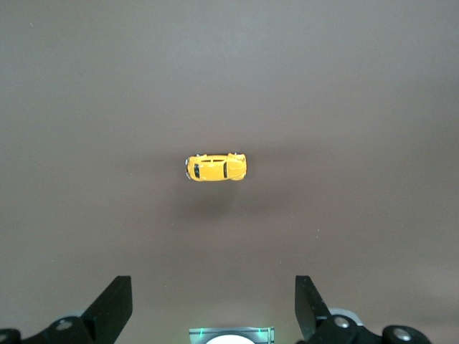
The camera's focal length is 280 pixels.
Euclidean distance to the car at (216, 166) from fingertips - 32.8 centimeters
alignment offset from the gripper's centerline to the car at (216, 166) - 1.7 centimeters left / 4.9 centimeters up
